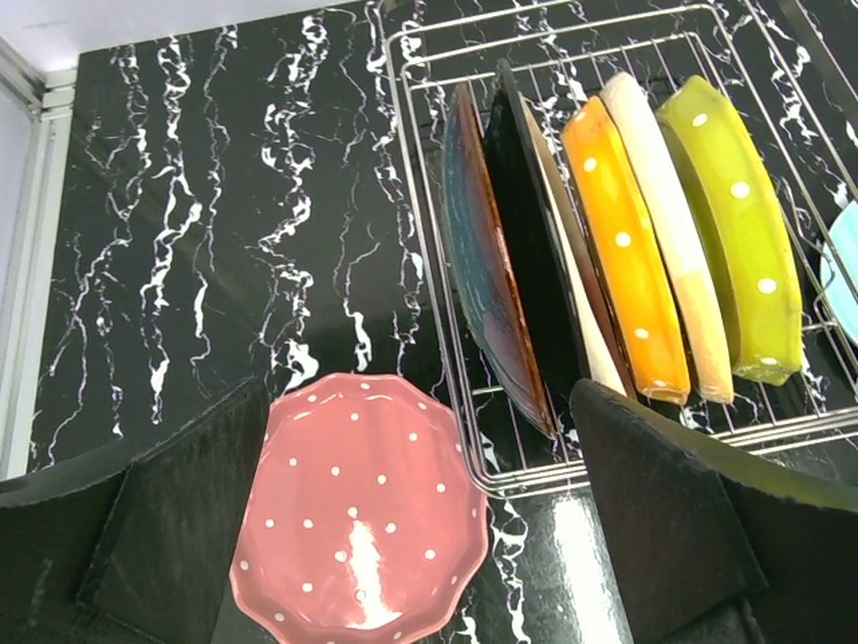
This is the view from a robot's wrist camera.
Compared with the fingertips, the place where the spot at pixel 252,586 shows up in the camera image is lower.
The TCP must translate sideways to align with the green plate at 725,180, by 5.7 in right.
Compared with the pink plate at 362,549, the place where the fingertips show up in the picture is higher.
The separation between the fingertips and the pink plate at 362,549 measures 10.6 in.
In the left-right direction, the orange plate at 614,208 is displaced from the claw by 3.5 in right.
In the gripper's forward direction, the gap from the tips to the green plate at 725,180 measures 5.4 in.
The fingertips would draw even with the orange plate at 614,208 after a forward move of 4.9 in.
